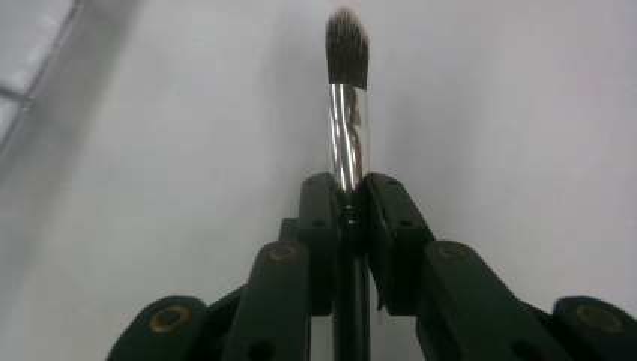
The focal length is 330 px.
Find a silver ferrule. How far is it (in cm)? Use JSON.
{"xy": [347, 97], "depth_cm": 8.7}
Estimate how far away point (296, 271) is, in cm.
6.2
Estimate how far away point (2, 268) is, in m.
0.10
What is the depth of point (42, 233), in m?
0.11
